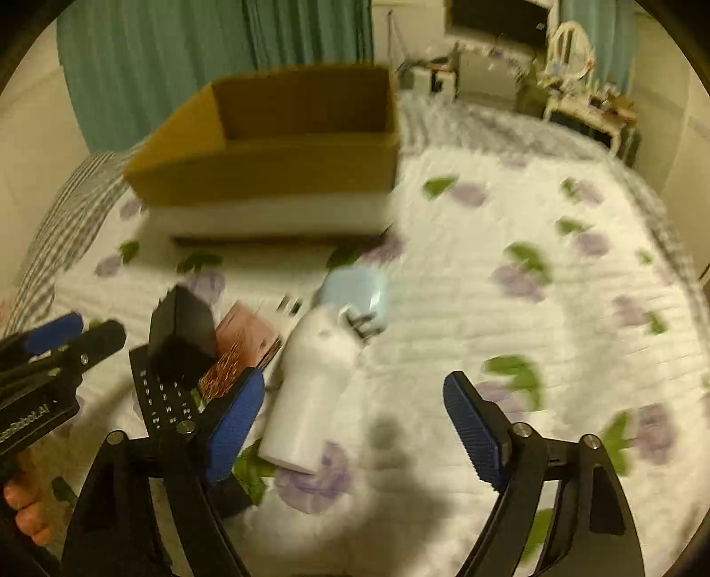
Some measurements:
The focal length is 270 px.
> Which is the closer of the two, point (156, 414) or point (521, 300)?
Point (156, 414)
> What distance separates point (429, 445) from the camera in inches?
Roughly 5.1 inches
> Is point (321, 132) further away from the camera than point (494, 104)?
No
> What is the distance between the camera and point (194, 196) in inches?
Roughly 6.5 inches
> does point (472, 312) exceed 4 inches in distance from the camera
Yes
